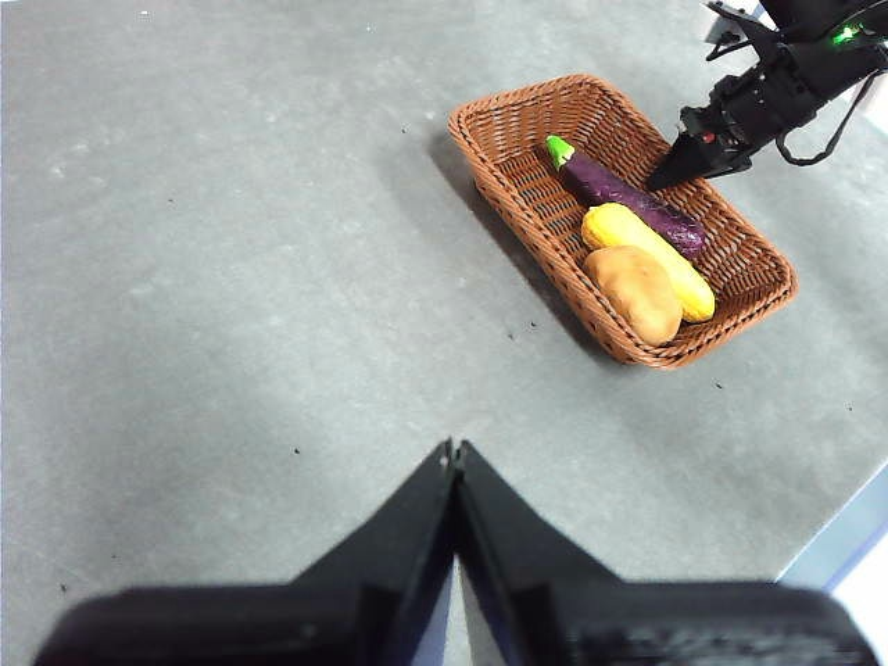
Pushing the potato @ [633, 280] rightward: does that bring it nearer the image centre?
no
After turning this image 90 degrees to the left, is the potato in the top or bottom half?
top
